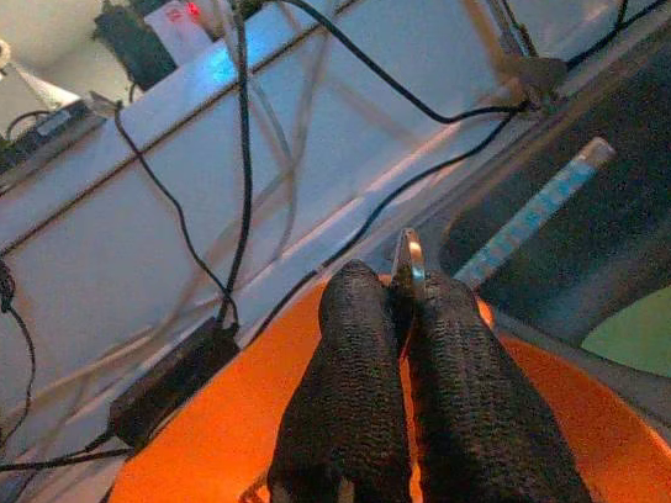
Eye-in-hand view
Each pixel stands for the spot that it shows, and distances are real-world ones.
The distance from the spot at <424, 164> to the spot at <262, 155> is 17.1 cm.
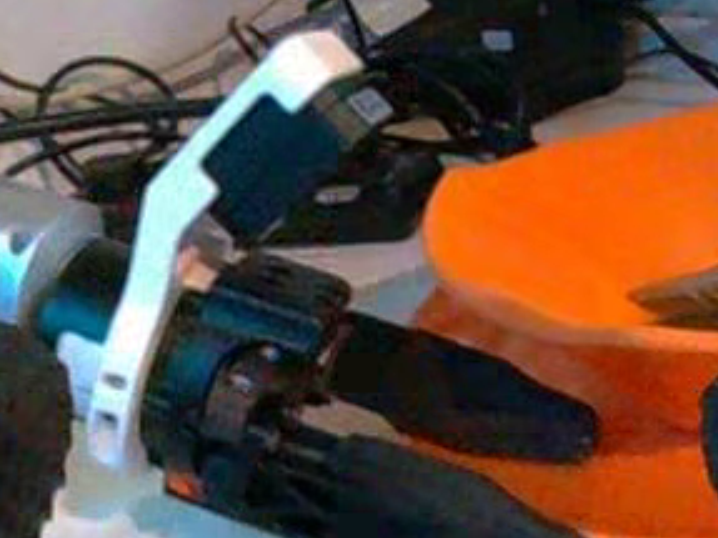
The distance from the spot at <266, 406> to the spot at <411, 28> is 45.6 cm.
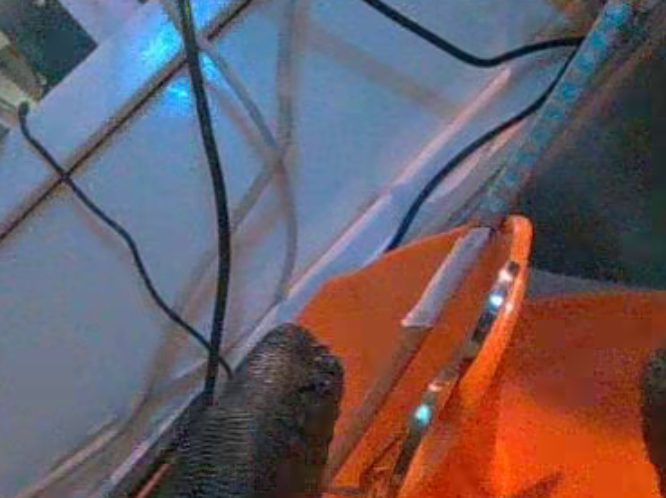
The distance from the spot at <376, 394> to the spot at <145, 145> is 32.1 cm.
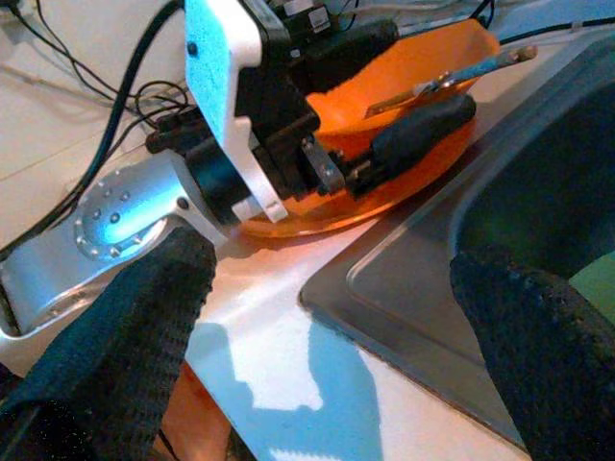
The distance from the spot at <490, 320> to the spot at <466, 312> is 1.4 cm.
